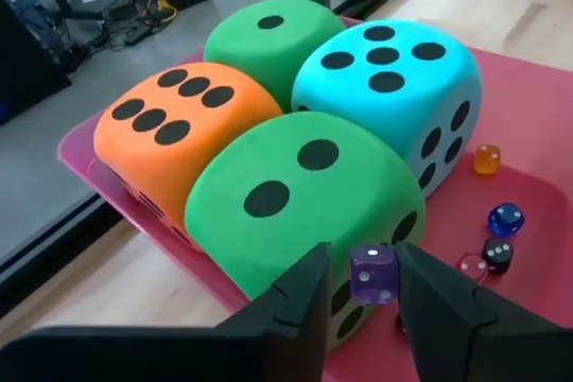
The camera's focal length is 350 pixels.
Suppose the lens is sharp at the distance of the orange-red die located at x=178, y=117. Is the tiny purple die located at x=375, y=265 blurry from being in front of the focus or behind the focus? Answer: in front of the focus
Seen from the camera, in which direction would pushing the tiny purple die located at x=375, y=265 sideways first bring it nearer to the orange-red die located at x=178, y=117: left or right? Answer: left
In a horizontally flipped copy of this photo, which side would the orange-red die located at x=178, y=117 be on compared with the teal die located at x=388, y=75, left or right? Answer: right
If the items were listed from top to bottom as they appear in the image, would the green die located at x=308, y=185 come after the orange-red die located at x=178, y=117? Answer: yes
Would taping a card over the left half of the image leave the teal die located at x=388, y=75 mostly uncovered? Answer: yes
